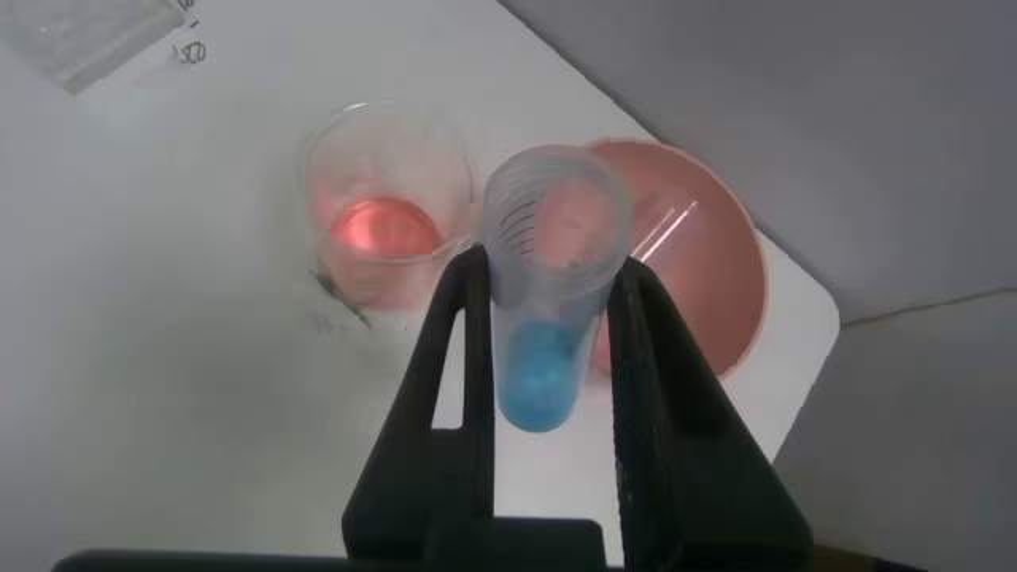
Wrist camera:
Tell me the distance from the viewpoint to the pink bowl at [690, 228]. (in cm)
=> Somewhere near 34cm.
